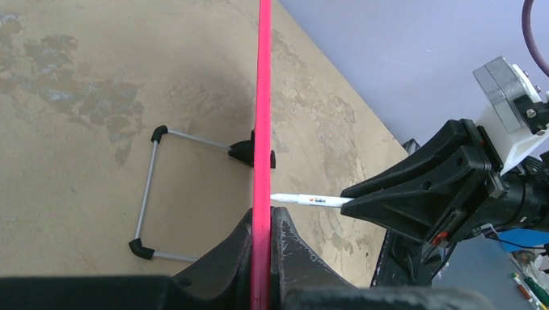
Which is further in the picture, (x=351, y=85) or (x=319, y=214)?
(x=351, y=85)

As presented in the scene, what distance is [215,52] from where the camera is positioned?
56.2 centimetres

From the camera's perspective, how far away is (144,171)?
386 millimetres

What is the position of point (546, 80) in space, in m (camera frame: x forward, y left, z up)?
(0.682, -0.558, 0.153)

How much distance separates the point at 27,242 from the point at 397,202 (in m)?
0.312

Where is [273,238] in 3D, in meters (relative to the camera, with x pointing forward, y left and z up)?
(0.107, 0.000, -0.026)

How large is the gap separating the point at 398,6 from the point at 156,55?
0.534 m

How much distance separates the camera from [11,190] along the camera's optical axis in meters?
0.301

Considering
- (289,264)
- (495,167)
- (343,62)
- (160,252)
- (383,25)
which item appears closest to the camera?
(289,264)

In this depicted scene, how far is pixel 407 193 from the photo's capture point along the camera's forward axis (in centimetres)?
28.4

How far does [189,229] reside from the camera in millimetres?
385

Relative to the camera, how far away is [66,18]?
420mm

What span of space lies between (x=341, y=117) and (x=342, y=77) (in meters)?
0.144

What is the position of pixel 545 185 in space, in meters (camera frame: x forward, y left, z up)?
(0.272, -0.221, -0.025)

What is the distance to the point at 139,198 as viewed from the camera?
0.367 meters

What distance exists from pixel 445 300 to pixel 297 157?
21.06 inches

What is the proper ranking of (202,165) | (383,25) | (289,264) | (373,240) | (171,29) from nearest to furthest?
(289,264), (202,165), (171,29), (373,240), (383,25)

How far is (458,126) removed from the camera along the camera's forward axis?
0.916ft

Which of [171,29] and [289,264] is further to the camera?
[171,29]

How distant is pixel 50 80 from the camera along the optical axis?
370 mm

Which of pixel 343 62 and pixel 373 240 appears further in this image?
pixel 343 62

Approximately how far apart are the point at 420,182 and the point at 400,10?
0.590m

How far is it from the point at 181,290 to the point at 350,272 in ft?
1.682
